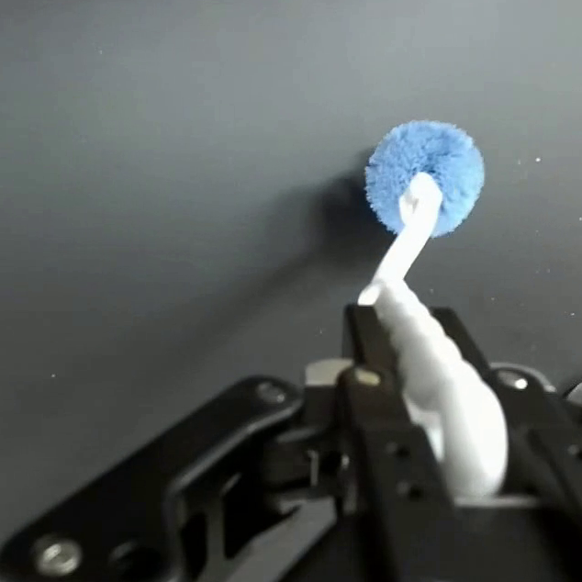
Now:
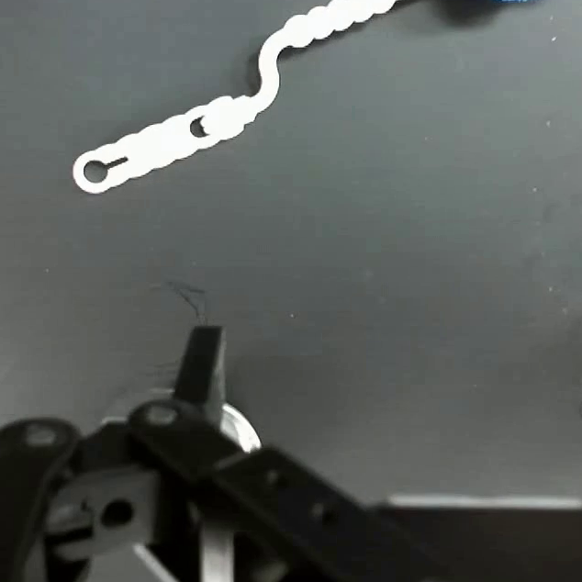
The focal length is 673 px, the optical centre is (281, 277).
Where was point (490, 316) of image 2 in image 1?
hidden
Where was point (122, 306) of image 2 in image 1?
out of view
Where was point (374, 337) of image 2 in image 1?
hidden
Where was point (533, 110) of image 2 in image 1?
[414, 283]
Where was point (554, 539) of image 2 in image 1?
on the gripper
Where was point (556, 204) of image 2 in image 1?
hidden
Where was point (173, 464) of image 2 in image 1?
on the gripper
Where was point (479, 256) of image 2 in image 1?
hidden
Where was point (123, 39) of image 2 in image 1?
out of view
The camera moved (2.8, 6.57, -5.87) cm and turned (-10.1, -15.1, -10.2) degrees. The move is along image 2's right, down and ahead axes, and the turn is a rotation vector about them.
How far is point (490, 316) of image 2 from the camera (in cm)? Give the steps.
Match in image 1: hidden, so can't triangulate
Depth ≈ 45.4 cm
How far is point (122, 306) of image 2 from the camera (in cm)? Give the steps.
Match in image 1: out of view, so can't triangulate
Depth ≈ 39.1 cm
